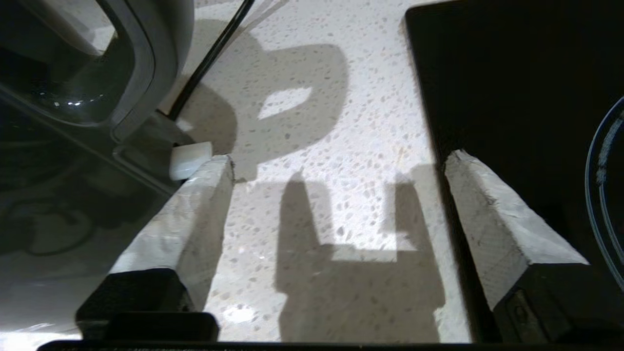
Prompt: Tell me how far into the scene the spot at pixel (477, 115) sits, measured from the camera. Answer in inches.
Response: Roughly 7.3 inches from the viewpoint.

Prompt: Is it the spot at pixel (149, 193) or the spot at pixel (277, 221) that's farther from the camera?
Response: Looks like the spot at pixel (277, 221).

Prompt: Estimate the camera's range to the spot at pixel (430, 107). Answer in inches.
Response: Somewhere near 7.5 inches.

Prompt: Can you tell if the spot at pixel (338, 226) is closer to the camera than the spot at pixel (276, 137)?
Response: yep

